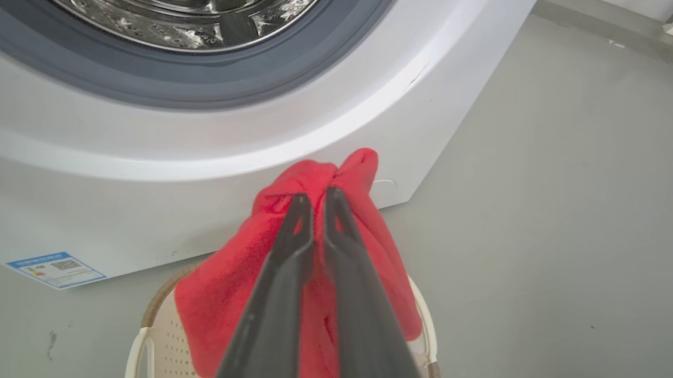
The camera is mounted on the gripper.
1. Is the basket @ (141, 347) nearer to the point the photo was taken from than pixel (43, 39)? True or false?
False
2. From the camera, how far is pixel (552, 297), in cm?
54.3
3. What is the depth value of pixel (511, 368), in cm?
47.0
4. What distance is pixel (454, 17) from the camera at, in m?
0.277
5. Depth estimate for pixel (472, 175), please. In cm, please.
69.4
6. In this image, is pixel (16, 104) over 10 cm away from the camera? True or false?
True
